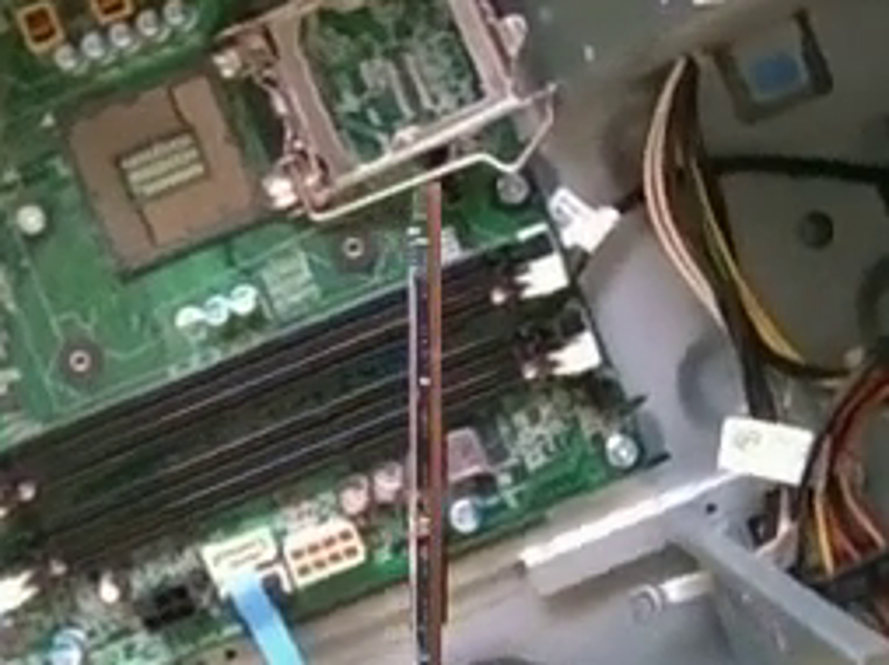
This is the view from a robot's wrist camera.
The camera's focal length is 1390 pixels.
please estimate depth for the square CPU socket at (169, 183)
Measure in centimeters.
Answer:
35.2 centimeters
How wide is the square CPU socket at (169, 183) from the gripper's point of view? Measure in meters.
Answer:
0.039 meters
